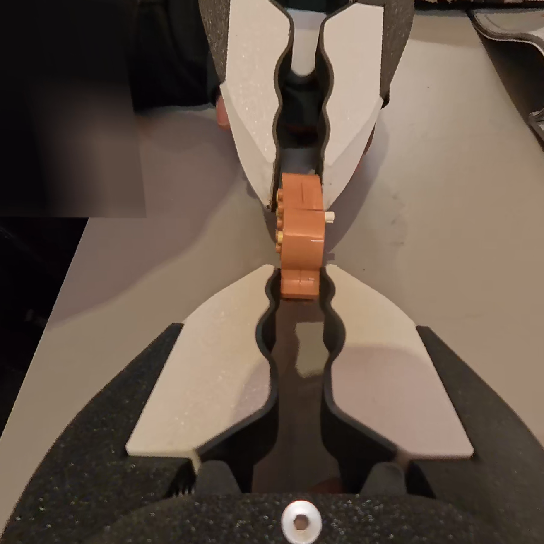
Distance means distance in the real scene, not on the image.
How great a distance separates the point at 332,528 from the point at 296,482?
0.108 meters

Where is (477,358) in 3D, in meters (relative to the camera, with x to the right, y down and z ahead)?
(0.095, 0.040, 0.143)

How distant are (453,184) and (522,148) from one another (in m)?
0.049

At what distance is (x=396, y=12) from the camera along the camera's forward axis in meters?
0.152

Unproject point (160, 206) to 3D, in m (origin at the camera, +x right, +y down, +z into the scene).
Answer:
(-0.081, -0.047, 0.262)

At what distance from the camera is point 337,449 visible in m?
0.071

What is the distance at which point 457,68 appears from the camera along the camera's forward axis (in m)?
0.250

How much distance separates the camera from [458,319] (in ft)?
0.508

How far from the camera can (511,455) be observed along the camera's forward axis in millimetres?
57

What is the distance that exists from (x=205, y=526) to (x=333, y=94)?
0.157m

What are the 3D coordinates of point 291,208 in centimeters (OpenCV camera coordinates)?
(0.8, -2.4, 13.1)

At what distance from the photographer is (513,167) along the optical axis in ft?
0.627

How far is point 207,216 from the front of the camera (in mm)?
241

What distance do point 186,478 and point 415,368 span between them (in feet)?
0.182

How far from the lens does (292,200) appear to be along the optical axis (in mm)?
134

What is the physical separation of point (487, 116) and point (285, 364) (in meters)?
0.210

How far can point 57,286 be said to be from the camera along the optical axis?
10.46 inches
